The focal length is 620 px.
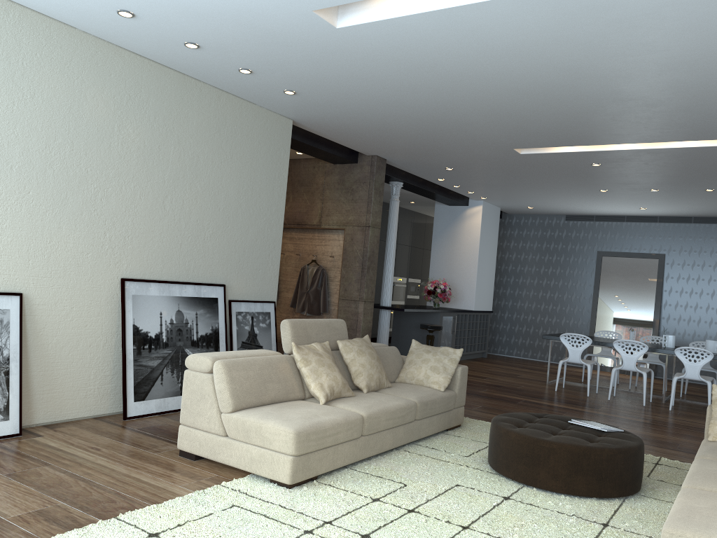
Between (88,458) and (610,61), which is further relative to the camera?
(610,61)

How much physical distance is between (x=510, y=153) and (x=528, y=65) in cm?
300

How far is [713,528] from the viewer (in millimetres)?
2564

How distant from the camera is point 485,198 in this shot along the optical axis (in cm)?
1129

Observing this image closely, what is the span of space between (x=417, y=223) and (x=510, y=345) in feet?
11.4

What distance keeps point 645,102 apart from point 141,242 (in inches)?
175

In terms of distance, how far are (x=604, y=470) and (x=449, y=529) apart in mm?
1311

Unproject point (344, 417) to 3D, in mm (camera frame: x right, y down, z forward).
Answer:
(-91, 986, 4116)

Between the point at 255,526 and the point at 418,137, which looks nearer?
the point at 255,526

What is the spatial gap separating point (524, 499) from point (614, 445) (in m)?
0.74

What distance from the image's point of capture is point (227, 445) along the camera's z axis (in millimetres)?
3926

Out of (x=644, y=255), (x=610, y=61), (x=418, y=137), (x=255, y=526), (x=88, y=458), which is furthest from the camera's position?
(x=644, y=255)

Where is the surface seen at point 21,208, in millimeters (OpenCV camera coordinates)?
(-2401, -431, 4423)

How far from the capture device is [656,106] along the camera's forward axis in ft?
17.5

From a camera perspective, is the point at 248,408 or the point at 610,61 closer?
the point at 248,408

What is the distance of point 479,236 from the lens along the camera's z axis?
11.6 metres

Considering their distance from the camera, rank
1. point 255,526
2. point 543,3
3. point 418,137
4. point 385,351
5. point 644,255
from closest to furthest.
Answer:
point 255,526 < point 543,3 < point 385,351 < point 418,137 < point 644,255

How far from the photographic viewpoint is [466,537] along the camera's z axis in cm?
318

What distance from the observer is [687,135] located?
20.1 feet

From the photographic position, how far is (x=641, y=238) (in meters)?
11.8

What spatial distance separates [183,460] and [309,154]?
4959mm

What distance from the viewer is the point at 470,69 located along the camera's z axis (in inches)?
190

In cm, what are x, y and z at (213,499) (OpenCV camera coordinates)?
(-79, 126, 340)
